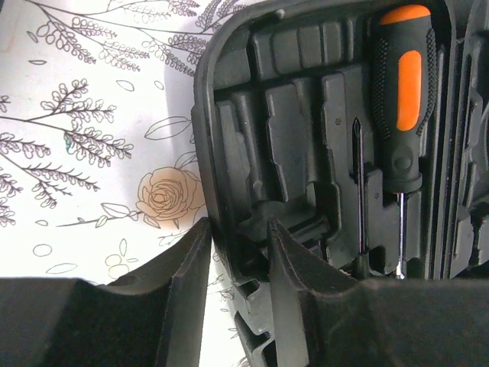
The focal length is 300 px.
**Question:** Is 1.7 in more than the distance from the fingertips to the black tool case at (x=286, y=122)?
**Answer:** no

